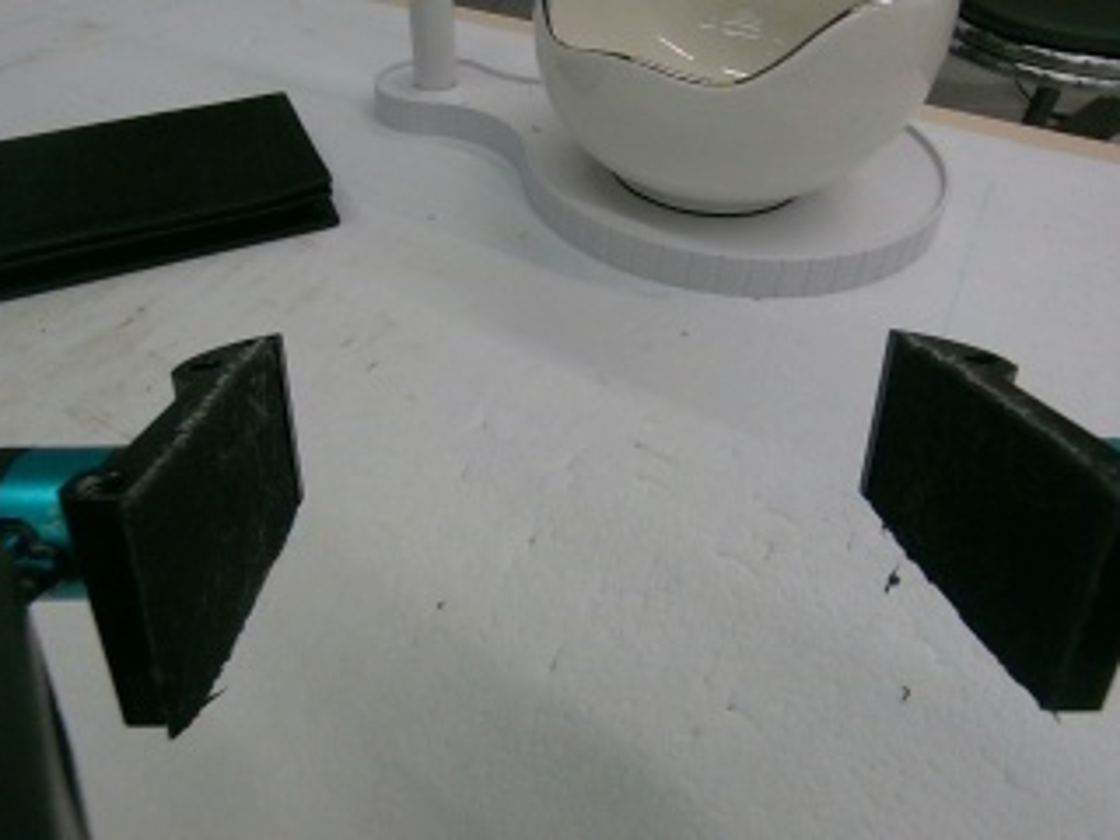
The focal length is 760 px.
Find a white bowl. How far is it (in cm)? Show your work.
Position in the image: (729, 96)
Edges: (554, 106), (915, 106)
Size in pixels = 915 - 554 = 361 px
True size ≈ 11.1 cm
Depth = focal length * true size / size in pixels = 760 * 11.1 / 361 = 23.4 cm
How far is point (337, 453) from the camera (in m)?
0.21
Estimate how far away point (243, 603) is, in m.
0.09
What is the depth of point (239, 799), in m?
0.14
